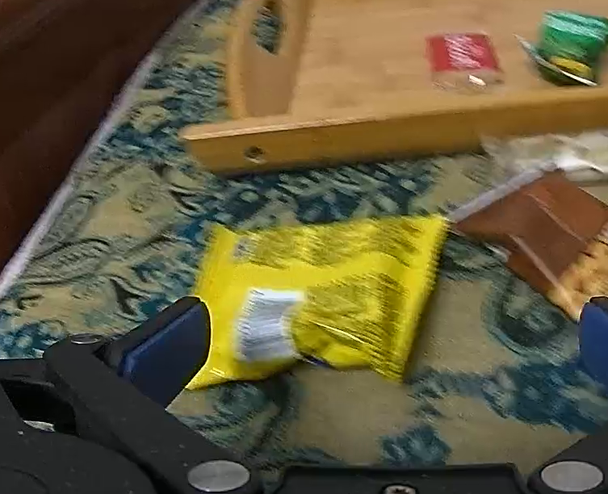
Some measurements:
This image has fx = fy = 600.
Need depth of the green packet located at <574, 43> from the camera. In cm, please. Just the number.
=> 26.0
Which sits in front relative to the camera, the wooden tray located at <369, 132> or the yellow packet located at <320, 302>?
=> yellow packet
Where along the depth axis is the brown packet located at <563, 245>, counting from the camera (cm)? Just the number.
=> 19.2
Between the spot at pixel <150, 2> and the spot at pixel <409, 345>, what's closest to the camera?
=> spot at pixel <409, 345>
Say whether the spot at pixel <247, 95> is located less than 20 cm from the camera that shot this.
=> No
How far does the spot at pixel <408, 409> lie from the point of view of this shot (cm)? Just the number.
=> 17.8
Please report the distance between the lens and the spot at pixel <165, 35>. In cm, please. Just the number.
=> 52.2
